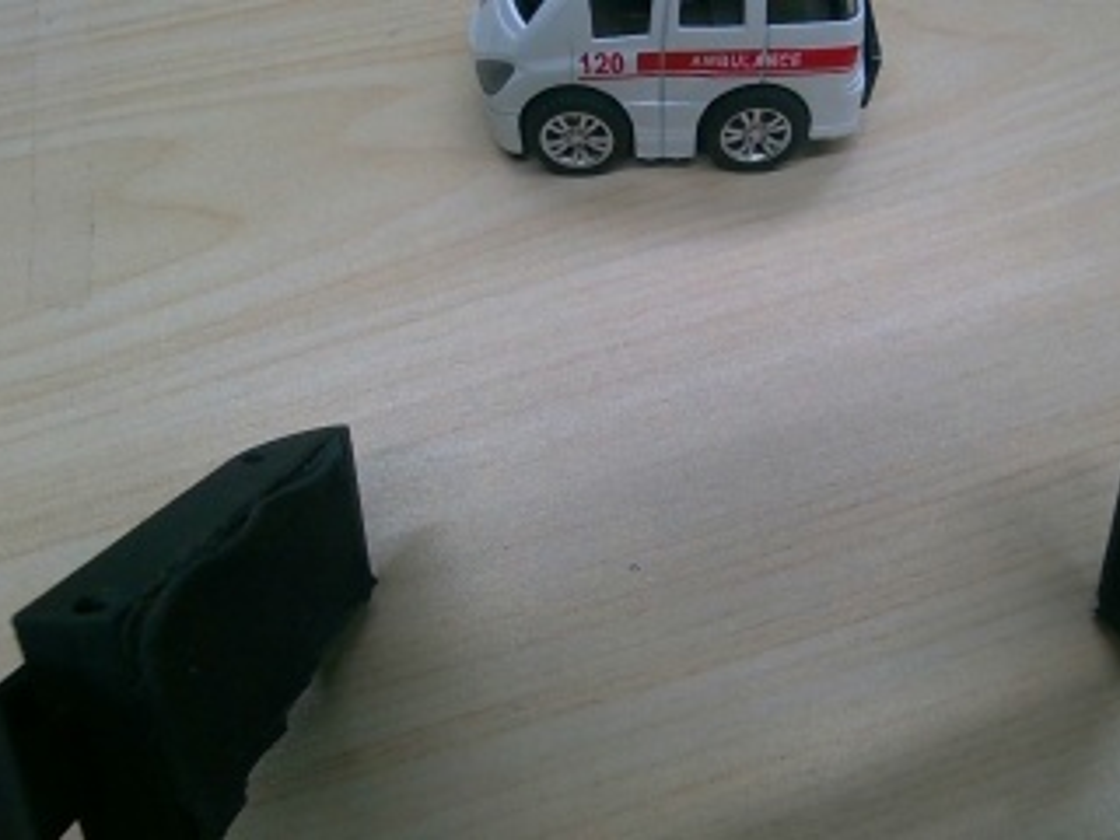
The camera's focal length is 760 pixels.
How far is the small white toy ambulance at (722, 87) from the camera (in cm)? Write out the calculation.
True size ≈ 5.8 cm
Edges: (481, 87), (869, 87)
Size in pixels = 869 - 481 = 388 px
Depth = focal length × true size / size in pixels = 760 × 5.8 / 388 = 11.4 cm
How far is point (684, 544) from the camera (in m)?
0.098
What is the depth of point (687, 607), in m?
0.095
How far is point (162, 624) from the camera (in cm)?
5.6
